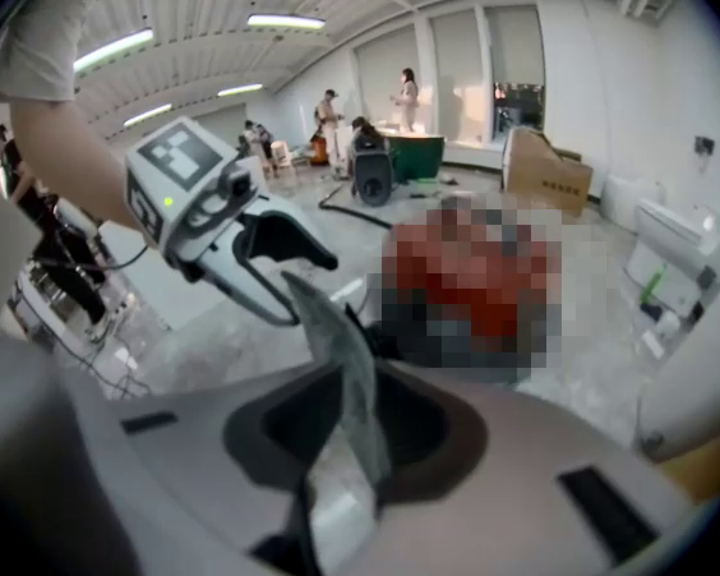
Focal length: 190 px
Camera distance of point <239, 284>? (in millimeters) Approximately 132 mm.
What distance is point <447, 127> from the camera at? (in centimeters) Approximately 243.8 cm.
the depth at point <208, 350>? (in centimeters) Roughly 63.7 cm.
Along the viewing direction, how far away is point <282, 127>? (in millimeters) I'd estimate 4943 mm.
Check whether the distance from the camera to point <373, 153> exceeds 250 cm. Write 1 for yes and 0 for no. 0
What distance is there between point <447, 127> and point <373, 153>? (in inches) 100.8 in or so.
